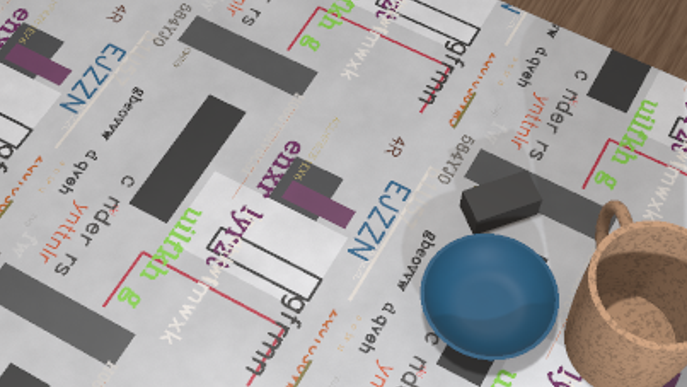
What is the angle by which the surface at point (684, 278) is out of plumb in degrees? 1
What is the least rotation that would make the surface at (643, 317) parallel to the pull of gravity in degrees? 90
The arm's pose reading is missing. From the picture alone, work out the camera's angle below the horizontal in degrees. 61
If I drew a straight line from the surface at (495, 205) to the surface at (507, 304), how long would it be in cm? 8
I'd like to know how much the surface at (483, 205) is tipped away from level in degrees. 1
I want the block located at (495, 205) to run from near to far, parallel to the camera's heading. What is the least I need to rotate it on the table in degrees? 69
